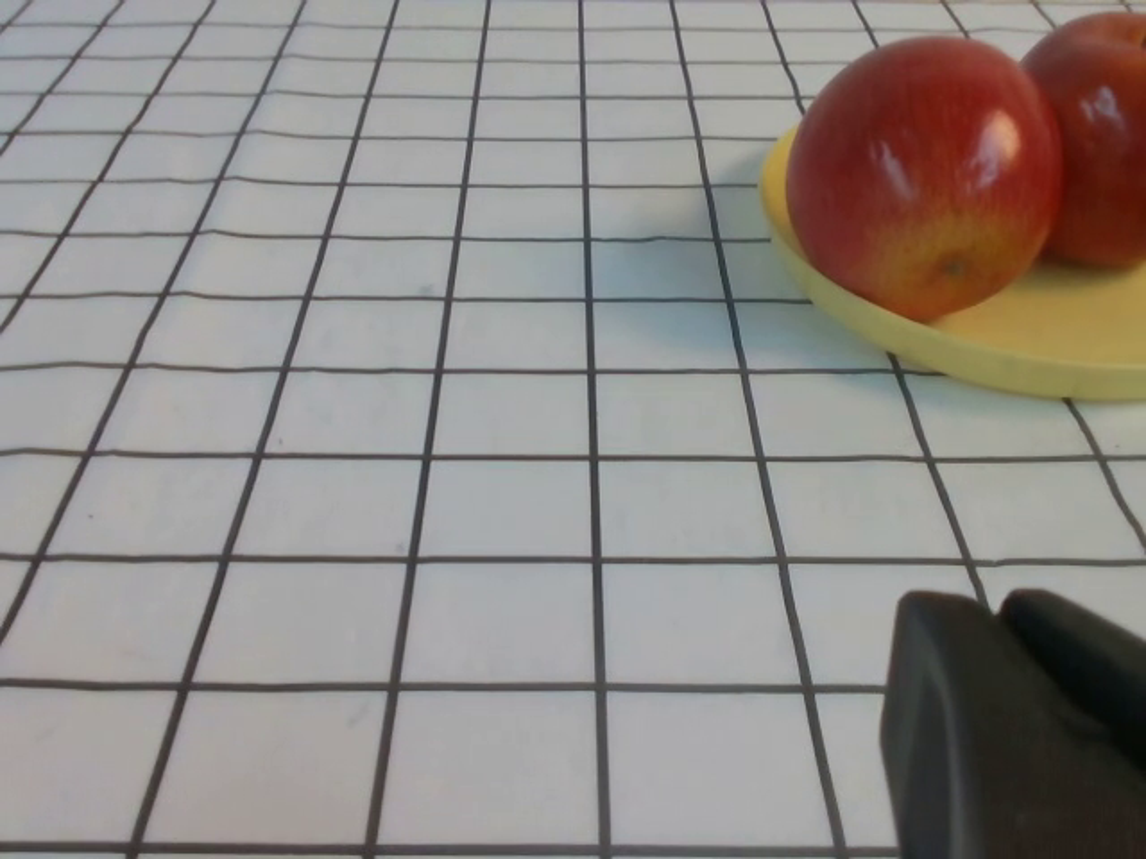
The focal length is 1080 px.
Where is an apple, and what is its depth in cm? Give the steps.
Pixel: (921, 188)
Opposite edges: (806, 111), (1047, 231)
Apparent span = sqrt((1047 - 806)**2 + (231 - 111)**2) = 269 px
Actual span ~ 7.9 cm
Distance from the camera = focal length * actual span / apparent span = 1080 * 7.9 / 269 = 31.7 cm
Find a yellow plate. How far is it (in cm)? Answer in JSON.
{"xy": [1060, 331], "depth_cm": 35.0}
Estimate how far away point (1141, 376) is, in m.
0.32
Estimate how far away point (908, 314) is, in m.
0.33
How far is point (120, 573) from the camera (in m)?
0.28
